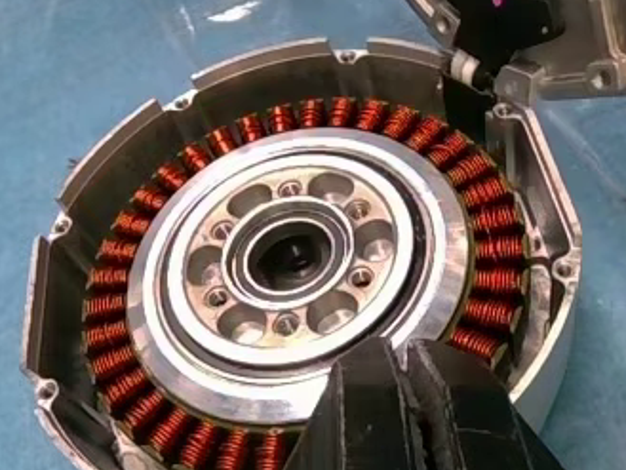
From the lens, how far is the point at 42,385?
0.408 ft

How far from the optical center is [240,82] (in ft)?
0.53

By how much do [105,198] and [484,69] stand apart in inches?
3.10

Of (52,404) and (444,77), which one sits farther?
(444,77)

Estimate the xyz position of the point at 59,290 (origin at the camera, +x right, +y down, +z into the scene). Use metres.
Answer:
(-0.049, 0.011, 0.144)

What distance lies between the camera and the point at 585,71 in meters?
0.12

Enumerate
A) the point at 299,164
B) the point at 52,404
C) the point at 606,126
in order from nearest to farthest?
the point at 52,404, the point at 299,164, the point at 606,126

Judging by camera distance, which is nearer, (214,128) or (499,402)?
(499,402)

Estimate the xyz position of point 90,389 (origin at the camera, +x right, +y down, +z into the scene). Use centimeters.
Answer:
(-4.1, 2.9, 13.7)

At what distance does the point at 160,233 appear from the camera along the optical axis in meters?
0.14

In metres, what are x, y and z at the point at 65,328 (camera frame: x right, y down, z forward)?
(-0.047, 0.018, 0.142)

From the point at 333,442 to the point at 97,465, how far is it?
0.06m

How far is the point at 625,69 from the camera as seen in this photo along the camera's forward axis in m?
0.12

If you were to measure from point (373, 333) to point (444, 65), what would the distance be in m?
0.06

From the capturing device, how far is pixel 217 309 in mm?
130

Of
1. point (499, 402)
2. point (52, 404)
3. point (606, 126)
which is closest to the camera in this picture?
point (499, 402)

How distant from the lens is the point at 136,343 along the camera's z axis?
0.13 meters

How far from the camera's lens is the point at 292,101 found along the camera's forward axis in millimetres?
164

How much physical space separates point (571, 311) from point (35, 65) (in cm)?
18.7

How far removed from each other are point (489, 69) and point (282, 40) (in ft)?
0.30

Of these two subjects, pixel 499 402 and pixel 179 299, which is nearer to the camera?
pixel 499 402

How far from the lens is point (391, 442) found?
0.07 metres

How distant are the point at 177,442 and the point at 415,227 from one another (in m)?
0.05
